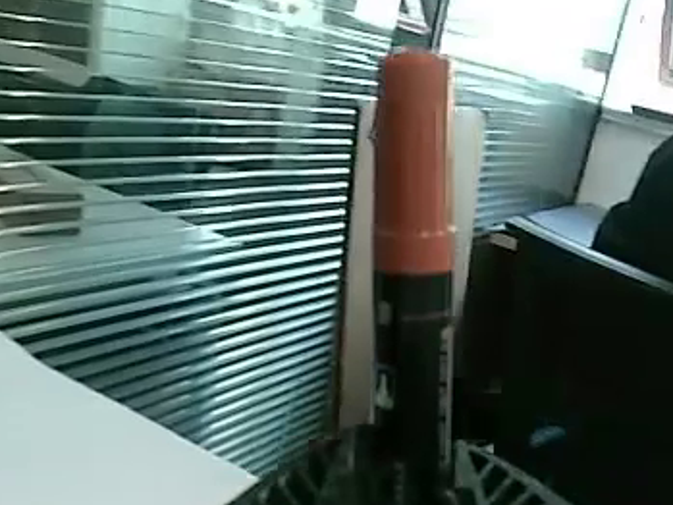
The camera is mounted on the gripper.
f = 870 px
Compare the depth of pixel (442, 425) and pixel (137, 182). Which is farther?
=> Pixel (137, 182).
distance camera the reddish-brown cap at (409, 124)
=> Its depth is about 4.5 inches.
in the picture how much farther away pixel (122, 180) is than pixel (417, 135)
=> Pixel (122, 180) sits 32.1 inches further back.
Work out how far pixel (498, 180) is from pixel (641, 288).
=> Straight line: 33.6 inches.
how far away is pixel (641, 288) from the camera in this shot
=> The depth is 26.7 inches.
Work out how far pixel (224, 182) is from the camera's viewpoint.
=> Around 40.5 inches.
